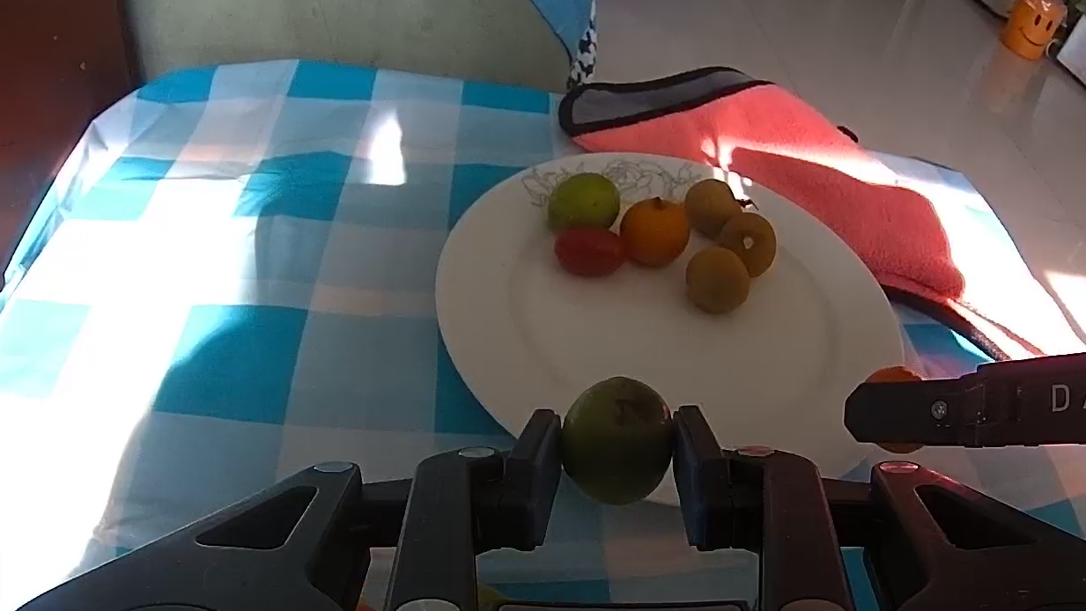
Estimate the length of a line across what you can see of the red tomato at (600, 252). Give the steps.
Actual size ≈ 3.0 cm
Endpoints: (555, 252), (625, 252)
Size in pixels = 625 - 555 = 70 px
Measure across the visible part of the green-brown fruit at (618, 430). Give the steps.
Actual size ≈ 2.8 cm
Endpoints: (604, 502), (629, 378)
Size in pixels = √((629 - 604)² + (502 - 378)²) = 126 px
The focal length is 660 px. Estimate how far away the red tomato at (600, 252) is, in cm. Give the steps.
Distance from the camera = focal length · actual size / size in pixels = 660 · 3.0 / 70 = 28.3 cm
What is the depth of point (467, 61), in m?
0.399
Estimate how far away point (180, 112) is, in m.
0.331
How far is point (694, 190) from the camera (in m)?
0.318
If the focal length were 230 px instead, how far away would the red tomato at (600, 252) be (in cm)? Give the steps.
Distance from the camera = focal length · actual size / size in pixels = 230 · 3.0 / 70 = 9.9 cm
